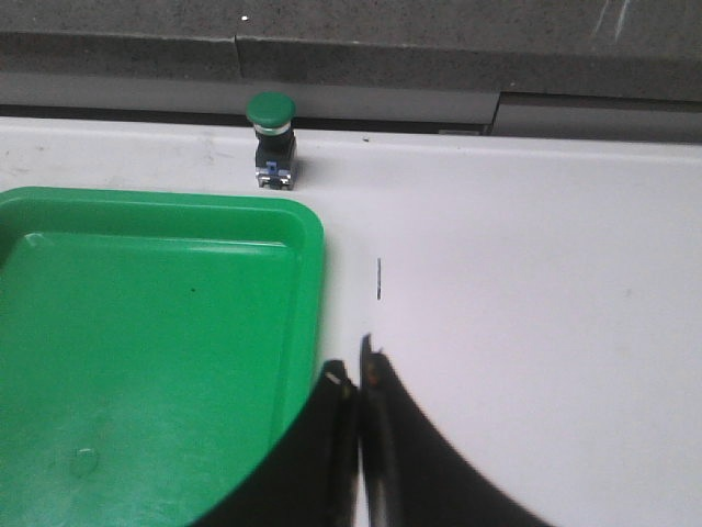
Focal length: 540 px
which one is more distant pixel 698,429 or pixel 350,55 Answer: Pixel 350,55
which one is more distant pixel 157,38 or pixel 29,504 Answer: Pixel 157,38
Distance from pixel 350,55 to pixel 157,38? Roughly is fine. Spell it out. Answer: One hundred fifty-two millimetres
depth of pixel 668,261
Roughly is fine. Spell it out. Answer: Four hundred twenty-one millimetres
